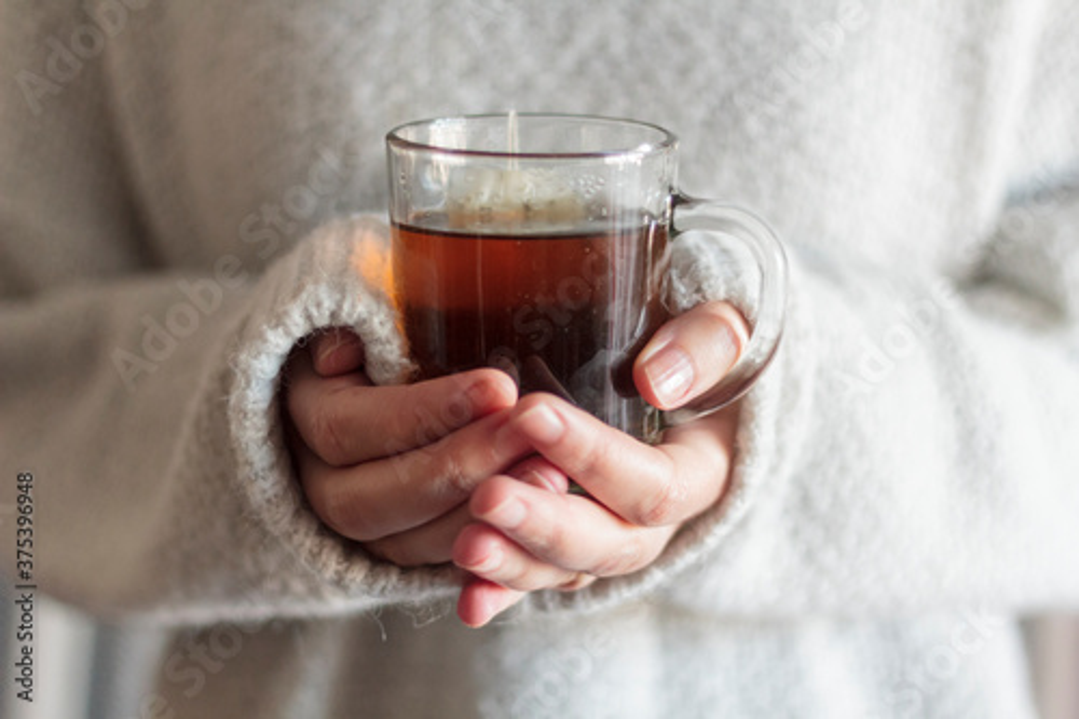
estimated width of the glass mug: 0.074 metres
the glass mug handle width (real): 0.036 metres
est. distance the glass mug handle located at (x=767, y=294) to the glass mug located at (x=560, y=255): 0.069 metres
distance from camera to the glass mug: 0.380 metres
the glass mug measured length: 0.111 metres
